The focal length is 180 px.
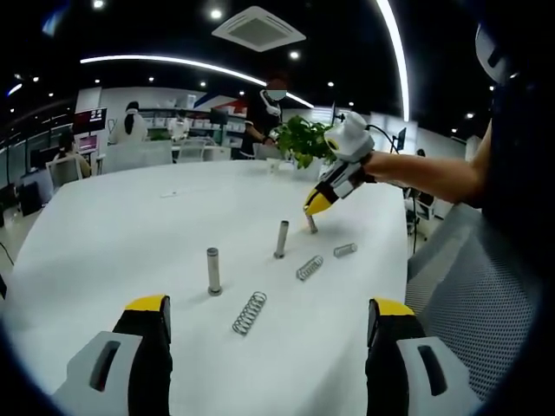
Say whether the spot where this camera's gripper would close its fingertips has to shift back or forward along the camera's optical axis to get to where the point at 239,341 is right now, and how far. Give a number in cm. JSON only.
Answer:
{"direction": "forward", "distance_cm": 2.0}

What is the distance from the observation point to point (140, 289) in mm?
161

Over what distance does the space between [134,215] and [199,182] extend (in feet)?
1.098

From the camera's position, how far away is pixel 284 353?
13.0 centimetres

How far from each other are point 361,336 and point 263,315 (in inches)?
4.31

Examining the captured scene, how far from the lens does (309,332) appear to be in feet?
0.507

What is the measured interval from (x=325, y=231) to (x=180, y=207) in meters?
0.336

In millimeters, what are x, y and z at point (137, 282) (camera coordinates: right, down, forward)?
(-168, 84, 168)

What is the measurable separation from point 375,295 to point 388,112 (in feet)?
17.167

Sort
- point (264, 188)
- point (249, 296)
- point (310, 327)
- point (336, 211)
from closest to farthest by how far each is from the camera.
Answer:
point (310, 327), point (249, 296), point (336, 211), point (264, 188)

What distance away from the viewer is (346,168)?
298 millimetres

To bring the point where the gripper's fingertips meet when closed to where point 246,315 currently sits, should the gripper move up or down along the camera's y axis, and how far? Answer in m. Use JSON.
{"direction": "down", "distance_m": 0.045}

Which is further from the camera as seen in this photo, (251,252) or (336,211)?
(336,211)

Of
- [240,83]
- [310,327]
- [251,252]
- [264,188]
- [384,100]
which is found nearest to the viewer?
[310,327]

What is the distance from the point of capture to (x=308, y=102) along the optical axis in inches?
182.49

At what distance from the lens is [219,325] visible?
149 mm

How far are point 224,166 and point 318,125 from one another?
0.570m

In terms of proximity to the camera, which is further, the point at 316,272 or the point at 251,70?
the point at 251,70

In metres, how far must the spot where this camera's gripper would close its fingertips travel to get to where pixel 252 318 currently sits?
0.073

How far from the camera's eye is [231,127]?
4531 mm

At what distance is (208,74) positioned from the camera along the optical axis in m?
3.690

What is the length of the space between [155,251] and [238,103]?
555.8 centimetres

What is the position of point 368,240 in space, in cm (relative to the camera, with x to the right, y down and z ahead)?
(21.0, 5.8, 36.5)

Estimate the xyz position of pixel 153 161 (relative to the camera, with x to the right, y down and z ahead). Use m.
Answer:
(-0.778, -0.338, 0.961)

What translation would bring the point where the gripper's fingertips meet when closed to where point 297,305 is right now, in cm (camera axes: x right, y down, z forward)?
(2.3, 4.5, 7.4)

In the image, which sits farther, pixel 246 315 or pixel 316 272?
pixel 316 272

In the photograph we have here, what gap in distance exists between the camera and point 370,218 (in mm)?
501
